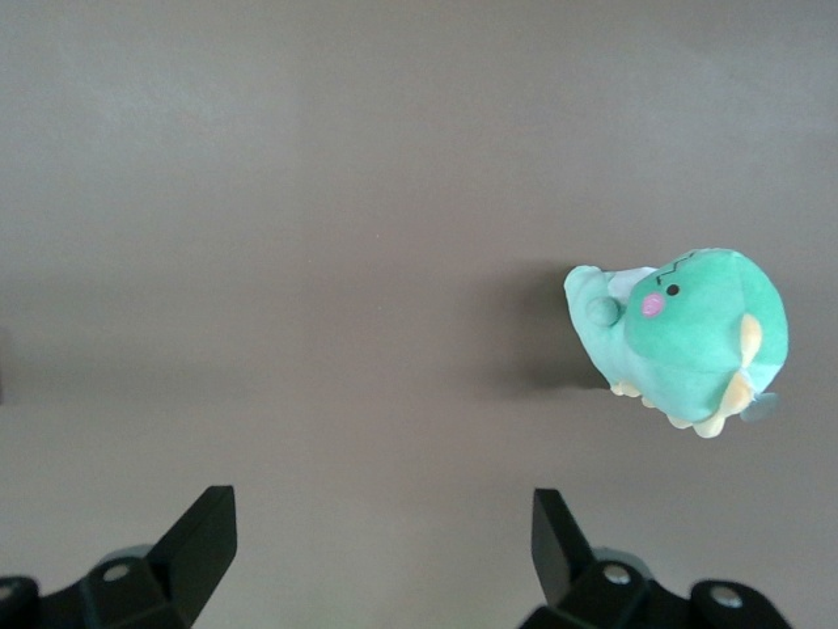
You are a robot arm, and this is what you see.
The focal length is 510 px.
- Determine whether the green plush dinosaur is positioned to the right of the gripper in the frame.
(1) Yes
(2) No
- 1
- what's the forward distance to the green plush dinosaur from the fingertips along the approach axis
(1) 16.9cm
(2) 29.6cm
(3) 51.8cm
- 1
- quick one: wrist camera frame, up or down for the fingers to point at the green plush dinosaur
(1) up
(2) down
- 1
